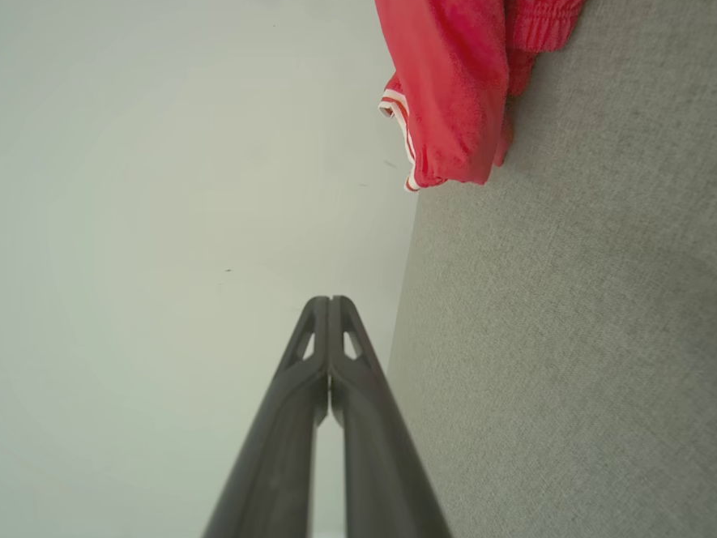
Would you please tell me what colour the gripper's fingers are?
Dark grey
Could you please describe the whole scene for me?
A red garment with white striped trim lies on a grey, fabric-like surface beside a plain pale wall. The scene appears tilted, and the dark fingers of a gripper reach in from the bottom of the view.
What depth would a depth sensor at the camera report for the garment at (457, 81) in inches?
6.7 in
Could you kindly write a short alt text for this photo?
A gripper points towards a red garment resting on a grey textured surface next to a pale wall.
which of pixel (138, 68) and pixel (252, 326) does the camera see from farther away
pixel (252, 326)
